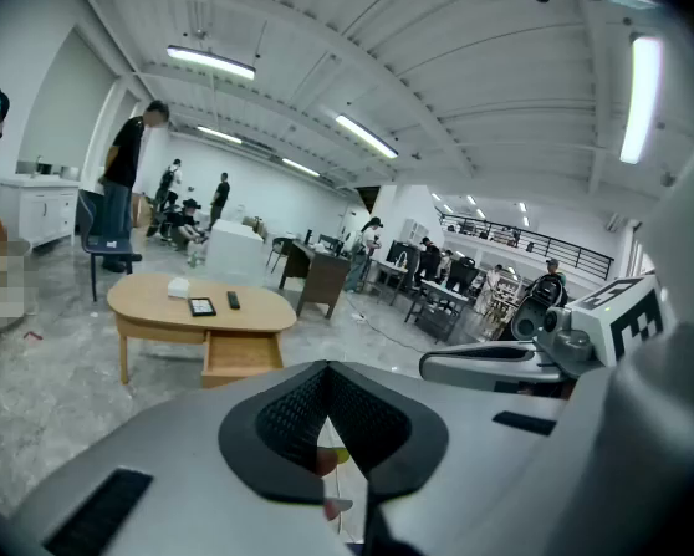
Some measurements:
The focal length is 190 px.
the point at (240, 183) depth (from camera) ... 14.6 ft
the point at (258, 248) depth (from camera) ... 8.2 ft
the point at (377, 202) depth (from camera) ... 15.2 ft
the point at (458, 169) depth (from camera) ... 9.2 ft
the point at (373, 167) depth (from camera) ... 12.1 ft
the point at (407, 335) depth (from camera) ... 8.6 ft
